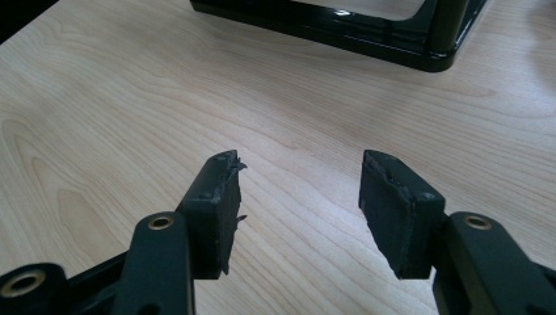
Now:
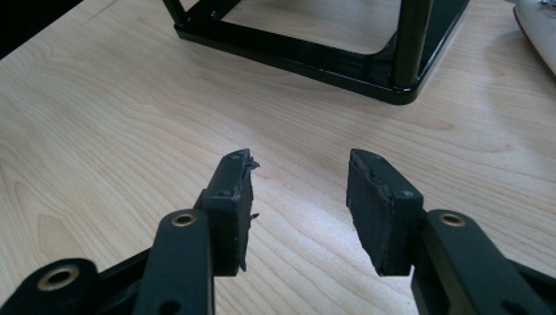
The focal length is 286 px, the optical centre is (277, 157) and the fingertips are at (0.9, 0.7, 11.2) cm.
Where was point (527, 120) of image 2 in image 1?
out of view
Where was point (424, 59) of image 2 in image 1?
[464, 22]
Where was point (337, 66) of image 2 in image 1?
[366, 33]
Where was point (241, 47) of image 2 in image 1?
[262, 17]
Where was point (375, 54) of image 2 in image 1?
[408, 19]
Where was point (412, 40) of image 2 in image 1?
[452, 2]
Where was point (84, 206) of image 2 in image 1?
[104, 180]
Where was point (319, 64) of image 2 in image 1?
[346, 32]
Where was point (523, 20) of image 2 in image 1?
out of view
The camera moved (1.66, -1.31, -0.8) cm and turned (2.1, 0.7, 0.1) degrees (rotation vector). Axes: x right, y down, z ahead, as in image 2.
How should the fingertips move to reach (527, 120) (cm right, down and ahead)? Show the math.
Same point in image 1: out of view, so can't triangulate
Depth by eye ≈ 17.7 cm
Right of the camera ≈ 15.7 cm
Down from the camera ≈ -2.3 cm
From the fingertips = (right, down, depth) − fingertips = (15.7, -2.3, 17.7) − (0.9, 0.7, 11.2) = (14.8, -3.0, 6.5) cm
Between the fingers? no
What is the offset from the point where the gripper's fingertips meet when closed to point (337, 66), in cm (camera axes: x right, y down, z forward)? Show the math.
Same point in image 1: (366, 33)
Lens distortion: small
With the camera's turn undone = (366, 33) rotated by (-2.1, -0.7, -0.1) degrees = (361, 46)
Disparity in x = 361 − 337 = 24 px
Pixels from centre = 361 − 277 = 84 px
Depth = (focal length × move right − pixels from centre × move ahead) / disparity = (286 × 1.66 − 84 × (-0.8)) / 24 = (474.76 − (-67.2)) / 24 = 541.96 / 24 = 22.6 cm
Right of the camera = (x − centre x) × depth / focal length = (337 − 277) × 22.6 / 286 = 4.7 cm
Down from the camera = (y − centre y) × depth / focal length = (66 − 157) × 22.6 / 286 = -7.2 cm
From the fingertips = (right, down, depth) − fingertips = (4.7, -7.2, 22.6) − (0.9, 0.7, 11.2) = (3.8, -7.9, 11.4) cm
Between the fingers? no
